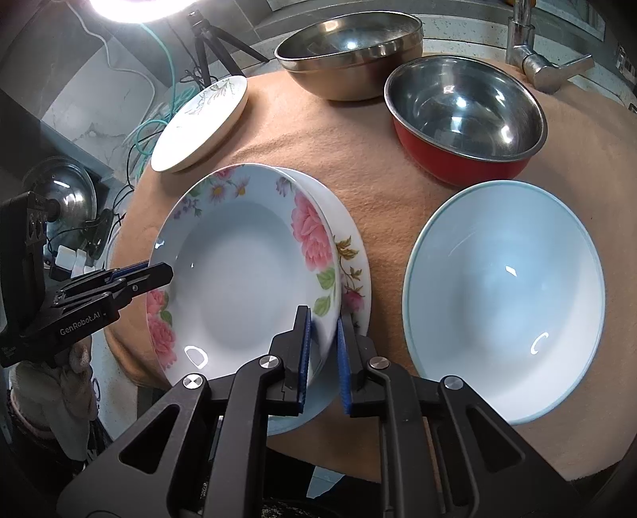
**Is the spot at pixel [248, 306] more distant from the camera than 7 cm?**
Yes.

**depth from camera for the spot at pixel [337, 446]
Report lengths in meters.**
I'd estimate 0.13 m.

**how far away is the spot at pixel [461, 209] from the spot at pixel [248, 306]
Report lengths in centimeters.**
Just about 15 cm.

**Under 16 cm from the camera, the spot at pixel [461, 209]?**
Yes.

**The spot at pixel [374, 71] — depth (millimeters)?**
Somewhere near 151 mm.

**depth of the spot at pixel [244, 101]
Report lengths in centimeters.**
It's roughly 25 cm from the lens.

